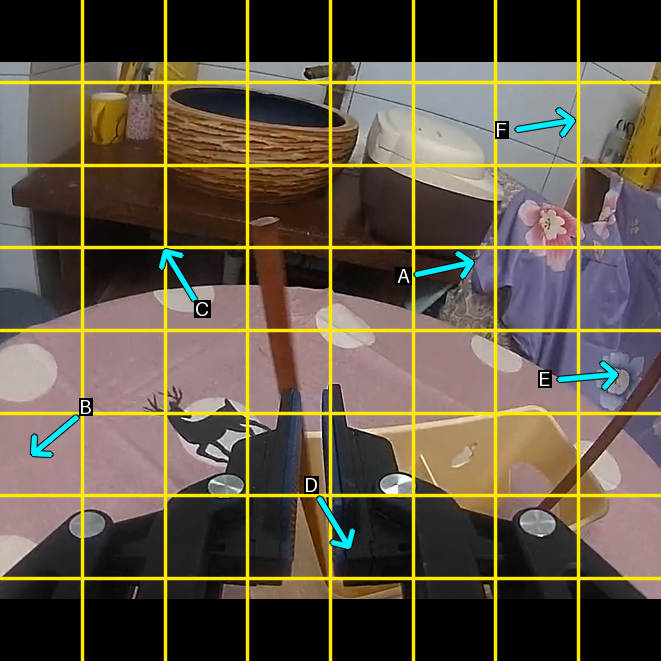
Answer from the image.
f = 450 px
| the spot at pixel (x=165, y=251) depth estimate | 997 mm |
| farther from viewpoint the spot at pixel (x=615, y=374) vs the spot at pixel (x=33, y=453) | the spot at pixel (x=615, y=374) |
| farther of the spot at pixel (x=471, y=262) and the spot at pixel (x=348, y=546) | the spot at pixel (x=471, y=262) |
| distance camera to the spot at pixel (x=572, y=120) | 1010 mm |
